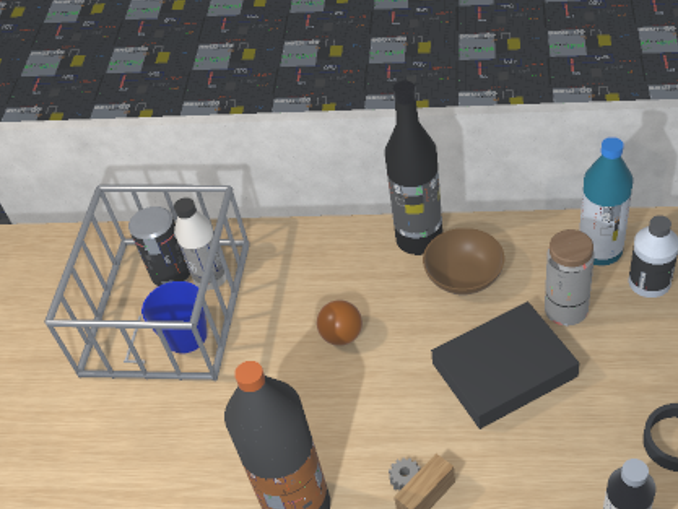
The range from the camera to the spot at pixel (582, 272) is 1.31 m.
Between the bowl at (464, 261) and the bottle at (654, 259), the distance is 0.29 m.
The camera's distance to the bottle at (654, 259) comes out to 1.36 m.
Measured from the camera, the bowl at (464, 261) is 1.51 m away.
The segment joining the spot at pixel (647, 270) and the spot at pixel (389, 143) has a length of 0.41 m.
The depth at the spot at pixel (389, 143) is 1.41 m.
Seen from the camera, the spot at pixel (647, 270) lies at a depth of 1.38 m.
